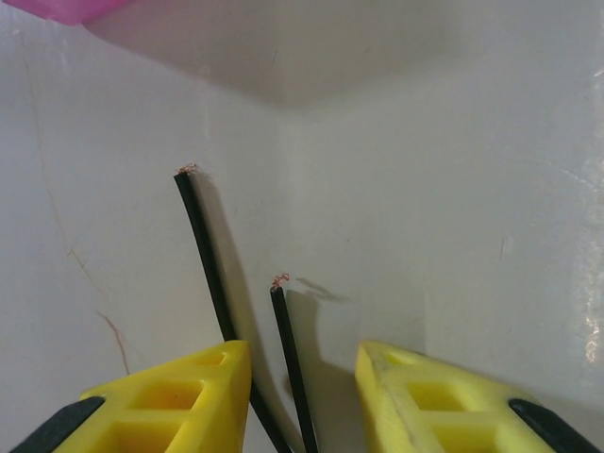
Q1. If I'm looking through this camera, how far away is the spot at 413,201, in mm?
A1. 83 mm

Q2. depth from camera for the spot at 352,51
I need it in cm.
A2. 7.9 cm

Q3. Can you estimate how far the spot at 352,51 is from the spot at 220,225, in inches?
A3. 2.0 in

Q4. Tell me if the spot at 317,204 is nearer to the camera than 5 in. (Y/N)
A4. Y

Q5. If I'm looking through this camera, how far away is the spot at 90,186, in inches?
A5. 3.8 in

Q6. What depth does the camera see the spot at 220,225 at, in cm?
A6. 9.2 cm

